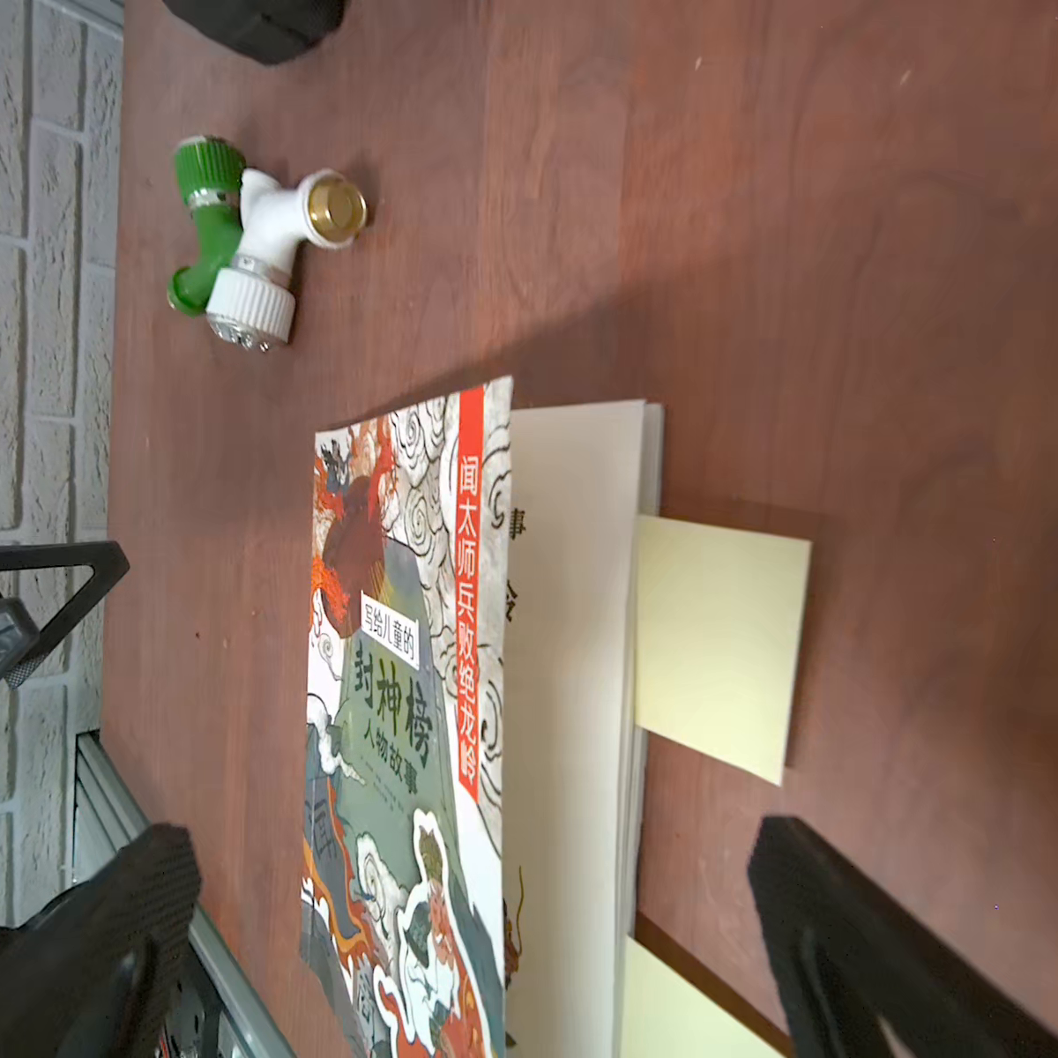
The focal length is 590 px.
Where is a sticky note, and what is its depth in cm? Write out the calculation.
Location: (719, 582)
Endpoints: (698, 750), (725, 528)
Size in pixels = sqrt((725 - 698)^2 + (750 - 528)^2) = 224 px
Physical size: about 5.1 cm
Distance = focal length * physical size / size in pixels = 590 * 5.1 / 224 = 13.4 cm
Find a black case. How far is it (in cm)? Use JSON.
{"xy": [261, 41], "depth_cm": 27.9}
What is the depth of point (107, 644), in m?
0.602
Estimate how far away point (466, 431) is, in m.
0.145
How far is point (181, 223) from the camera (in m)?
0.440
